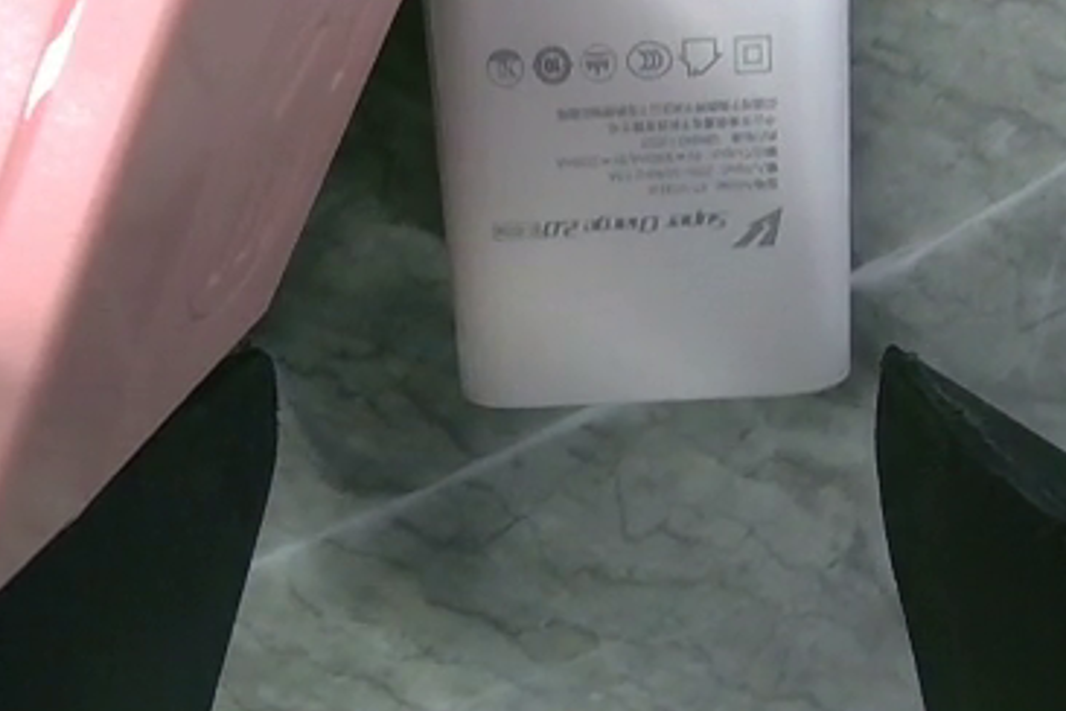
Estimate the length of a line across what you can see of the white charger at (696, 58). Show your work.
Real span ≈ 4.4 cm
Edge pixels: (430, 61), (849, 57)
Apparent span = √((849 − 430)² + (61 − 57)²) = 419 px
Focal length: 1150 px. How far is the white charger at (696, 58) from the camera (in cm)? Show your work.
Distance from the camera = focal length × real span / apparent span = 1150 × 4.4 / 419 = 12.1 cm
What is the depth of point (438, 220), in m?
0.151
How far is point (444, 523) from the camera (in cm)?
16.4
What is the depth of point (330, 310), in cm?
15.5
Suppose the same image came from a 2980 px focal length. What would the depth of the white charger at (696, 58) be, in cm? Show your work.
Distance from the camera = focal length × real span / apparent span = 2980 × 4.4 / 419 = 31.3 cm
